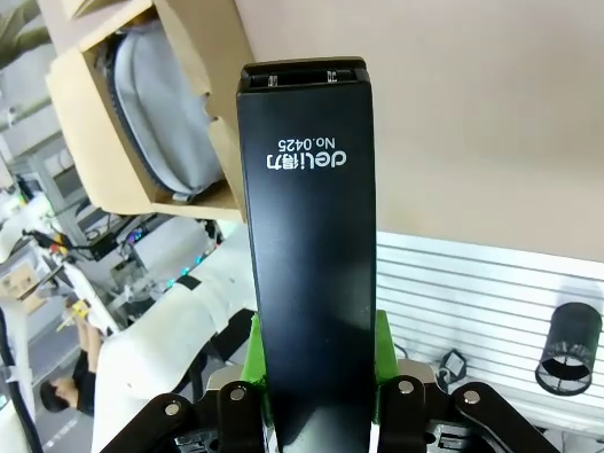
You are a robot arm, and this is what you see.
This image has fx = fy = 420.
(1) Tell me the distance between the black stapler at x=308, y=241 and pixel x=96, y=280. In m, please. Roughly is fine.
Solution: 2.40 metres
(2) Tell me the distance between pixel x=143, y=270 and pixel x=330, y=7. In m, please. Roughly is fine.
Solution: 2.26 metres
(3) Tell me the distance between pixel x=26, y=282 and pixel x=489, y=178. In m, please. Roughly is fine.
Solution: 3.10 metres
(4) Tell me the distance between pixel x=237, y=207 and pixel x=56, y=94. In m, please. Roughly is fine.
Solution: 0.37 metres
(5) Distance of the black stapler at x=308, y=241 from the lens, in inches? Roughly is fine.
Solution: 4 inches
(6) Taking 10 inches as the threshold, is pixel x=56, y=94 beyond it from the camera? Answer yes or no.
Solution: Yes
